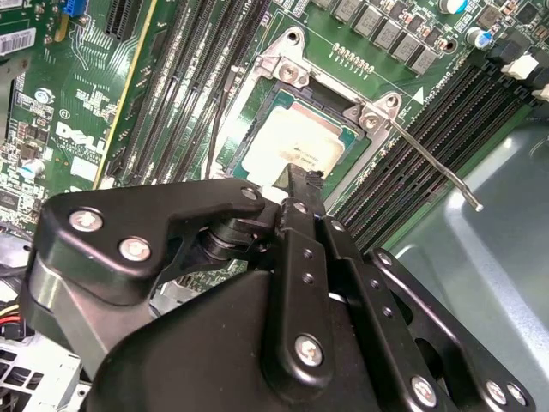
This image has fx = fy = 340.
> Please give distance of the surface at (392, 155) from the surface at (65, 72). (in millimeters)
165
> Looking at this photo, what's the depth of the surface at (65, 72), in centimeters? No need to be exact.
16
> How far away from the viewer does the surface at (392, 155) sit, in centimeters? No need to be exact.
18
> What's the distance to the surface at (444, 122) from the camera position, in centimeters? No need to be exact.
17
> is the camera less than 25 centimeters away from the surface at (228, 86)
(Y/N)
Y
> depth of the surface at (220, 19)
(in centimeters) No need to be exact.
14
